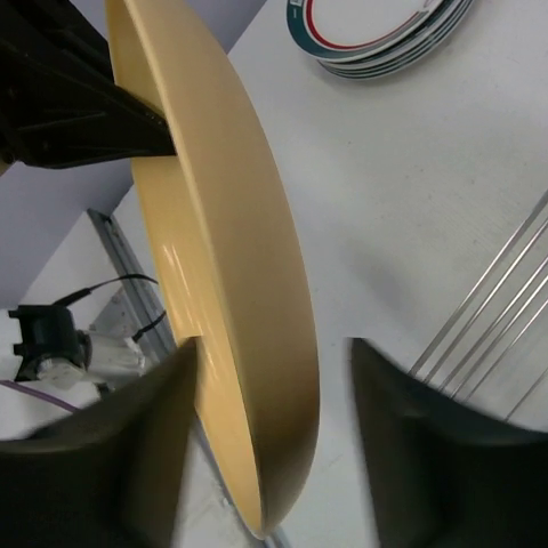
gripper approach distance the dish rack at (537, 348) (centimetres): 10.9
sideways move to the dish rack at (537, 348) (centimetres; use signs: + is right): 20.6
